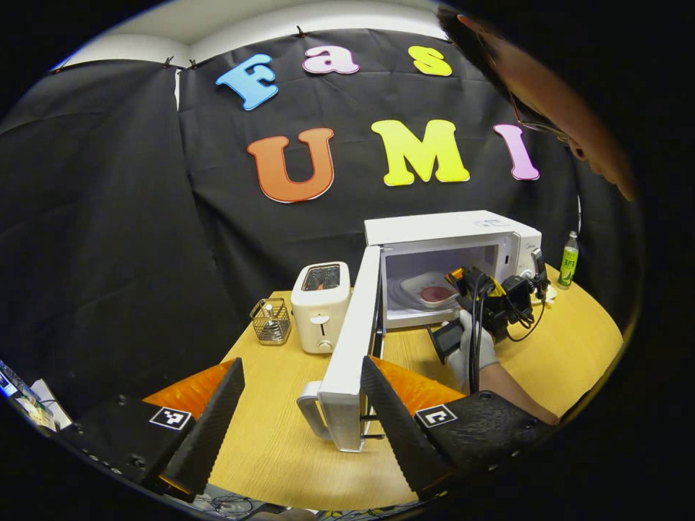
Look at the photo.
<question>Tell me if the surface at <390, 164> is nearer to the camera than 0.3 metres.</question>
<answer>Nope</answer>
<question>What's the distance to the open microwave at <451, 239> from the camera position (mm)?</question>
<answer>405 millimetres</answer>
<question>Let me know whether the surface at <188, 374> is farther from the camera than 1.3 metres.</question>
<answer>Nope</answer>
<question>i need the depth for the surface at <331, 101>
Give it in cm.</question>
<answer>64.4 centimetres</answer>
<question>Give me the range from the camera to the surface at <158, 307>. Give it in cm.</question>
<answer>54.7 centimetres</answer>
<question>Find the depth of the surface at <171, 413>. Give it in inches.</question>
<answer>2.0 inches</answer>
